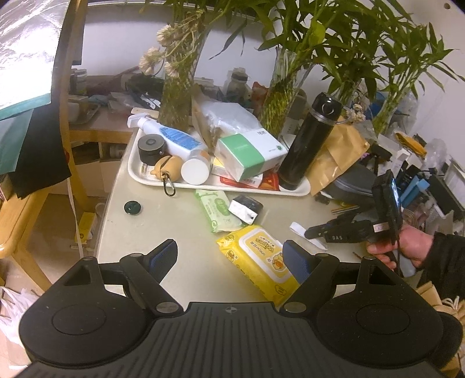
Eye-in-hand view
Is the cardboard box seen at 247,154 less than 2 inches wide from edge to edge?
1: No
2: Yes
1
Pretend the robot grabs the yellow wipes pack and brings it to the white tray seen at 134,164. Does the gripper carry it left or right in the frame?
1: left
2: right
1
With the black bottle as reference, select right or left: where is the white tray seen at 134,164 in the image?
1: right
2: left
2
